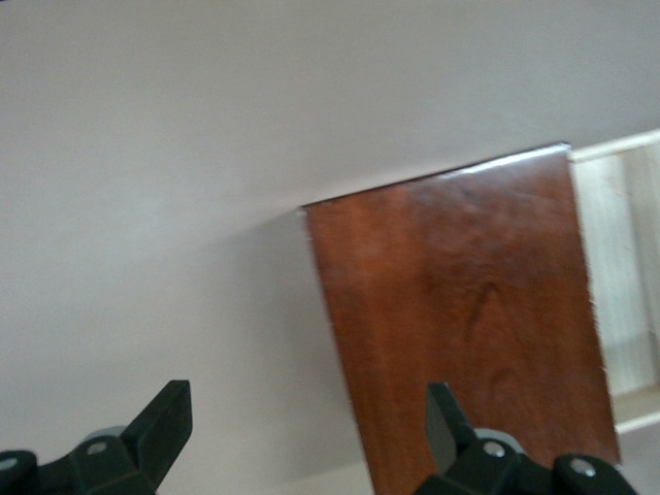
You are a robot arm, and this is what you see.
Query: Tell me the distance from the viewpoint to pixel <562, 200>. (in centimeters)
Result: 37.6 cm
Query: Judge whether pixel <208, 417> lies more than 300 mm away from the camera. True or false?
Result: true
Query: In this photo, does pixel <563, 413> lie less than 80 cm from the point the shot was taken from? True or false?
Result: true
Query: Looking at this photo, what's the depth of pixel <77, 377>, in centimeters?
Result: 58.2 cm
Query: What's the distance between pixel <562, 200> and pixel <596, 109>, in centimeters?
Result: 31.4 cm
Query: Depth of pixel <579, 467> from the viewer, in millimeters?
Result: 95 mm
